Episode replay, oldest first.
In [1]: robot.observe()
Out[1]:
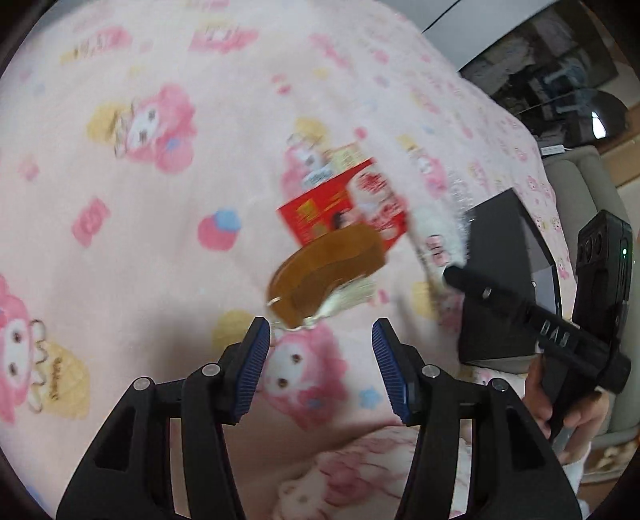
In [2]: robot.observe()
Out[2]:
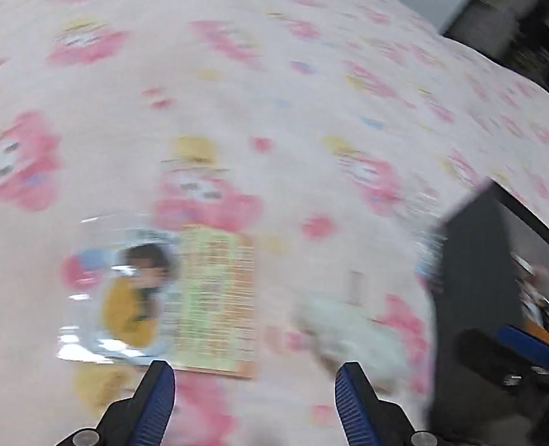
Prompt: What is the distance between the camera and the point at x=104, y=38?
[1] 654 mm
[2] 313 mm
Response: 2

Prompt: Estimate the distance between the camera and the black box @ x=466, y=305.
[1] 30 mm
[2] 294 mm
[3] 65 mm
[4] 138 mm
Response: 2

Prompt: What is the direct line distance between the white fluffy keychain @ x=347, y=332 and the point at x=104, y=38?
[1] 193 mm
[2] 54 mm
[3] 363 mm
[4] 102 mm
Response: 3

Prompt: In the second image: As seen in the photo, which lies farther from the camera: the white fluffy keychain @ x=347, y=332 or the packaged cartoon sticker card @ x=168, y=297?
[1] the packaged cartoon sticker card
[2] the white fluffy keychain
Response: 2

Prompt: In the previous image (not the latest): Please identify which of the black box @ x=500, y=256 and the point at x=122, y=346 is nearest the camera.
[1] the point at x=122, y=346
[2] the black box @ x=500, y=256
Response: 1

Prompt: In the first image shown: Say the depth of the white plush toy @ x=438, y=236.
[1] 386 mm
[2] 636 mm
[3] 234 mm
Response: 3

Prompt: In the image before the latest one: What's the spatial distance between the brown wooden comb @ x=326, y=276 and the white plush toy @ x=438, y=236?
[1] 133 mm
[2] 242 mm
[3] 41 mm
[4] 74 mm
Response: 1

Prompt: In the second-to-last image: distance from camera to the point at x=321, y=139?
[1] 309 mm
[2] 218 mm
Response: 2

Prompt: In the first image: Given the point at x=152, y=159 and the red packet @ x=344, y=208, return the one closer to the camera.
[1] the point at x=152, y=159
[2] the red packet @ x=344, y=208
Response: 1

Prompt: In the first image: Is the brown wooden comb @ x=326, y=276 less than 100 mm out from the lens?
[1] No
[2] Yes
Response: 1

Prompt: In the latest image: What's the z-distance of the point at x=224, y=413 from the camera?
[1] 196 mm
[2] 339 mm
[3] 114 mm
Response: 1

